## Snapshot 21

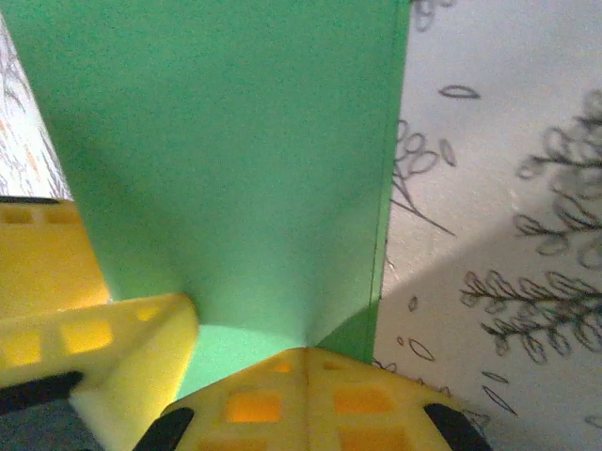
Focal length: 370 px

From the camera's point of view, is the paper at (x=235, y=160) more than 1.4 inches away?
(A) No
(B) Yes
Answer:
B
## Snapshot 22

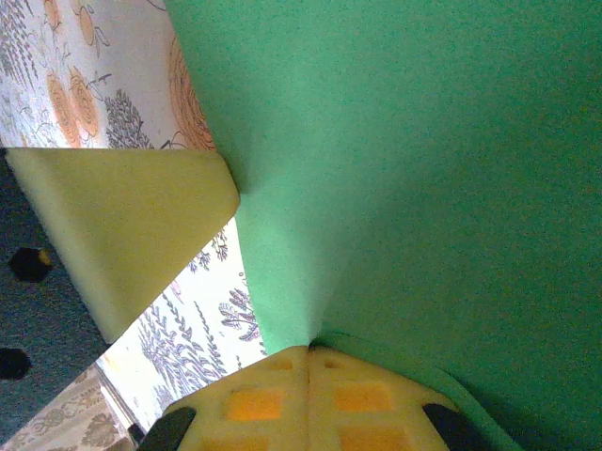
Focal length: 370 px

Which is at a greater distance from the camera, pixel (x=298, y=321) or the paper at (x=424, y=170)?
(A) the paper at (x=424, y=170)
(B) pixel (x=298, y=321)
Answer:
B
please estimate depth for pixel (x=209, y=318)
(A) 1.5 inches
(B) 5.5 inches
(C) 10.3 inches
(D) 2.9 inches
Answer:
B
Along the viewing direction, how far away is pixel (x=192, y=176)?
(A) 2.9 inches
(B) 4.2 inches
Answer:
A
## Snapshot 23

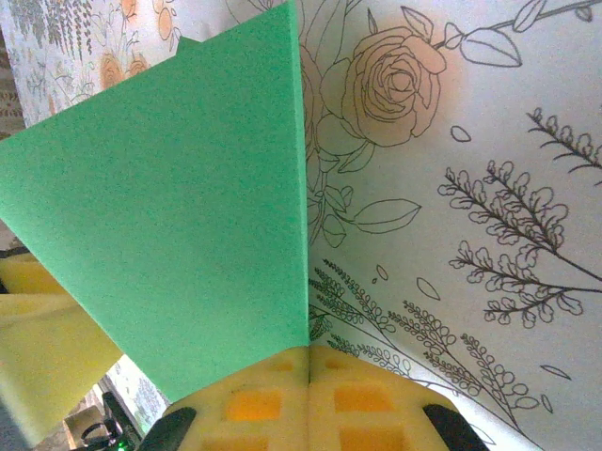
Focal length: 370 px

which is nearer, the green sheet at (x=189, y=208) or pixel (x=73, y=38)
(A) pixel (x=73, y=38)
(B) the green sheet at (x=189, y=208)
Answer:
B
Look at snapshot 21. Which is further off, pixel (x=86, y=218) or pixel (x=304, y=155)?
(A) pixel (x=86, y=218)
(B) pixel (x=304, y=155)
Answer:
A
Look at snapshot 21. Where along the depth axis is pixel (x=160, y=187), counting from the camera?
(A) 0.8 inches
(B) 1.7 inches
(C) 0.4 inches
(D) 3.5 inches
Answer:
D
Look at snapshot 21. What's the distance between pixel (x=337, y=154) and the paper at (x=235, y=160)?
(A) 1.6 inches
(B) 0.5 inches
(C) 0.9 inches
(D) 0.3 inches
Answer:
C
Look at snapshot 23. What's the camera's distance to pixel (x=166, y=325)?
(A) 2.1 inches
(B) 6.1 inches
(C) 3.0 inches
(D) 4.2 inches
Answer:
D
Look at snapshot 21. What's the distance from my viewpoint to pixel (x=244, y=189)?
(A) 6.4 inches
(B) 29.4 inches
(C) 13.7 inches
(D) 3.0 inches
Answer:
D
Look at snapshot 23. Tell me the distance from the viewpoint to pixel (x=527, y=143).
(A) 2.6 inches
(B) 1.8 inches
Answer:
A
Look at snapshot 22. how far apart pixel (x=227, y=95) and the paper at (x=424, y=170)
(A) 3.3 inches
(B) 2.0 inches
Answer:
B
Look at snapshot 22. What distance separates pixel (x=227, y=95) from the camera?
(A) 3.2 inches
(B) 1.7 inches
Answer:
A
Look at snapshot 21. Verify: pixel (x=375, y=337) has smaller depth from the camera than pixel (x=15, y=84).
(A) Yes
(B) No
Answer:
A
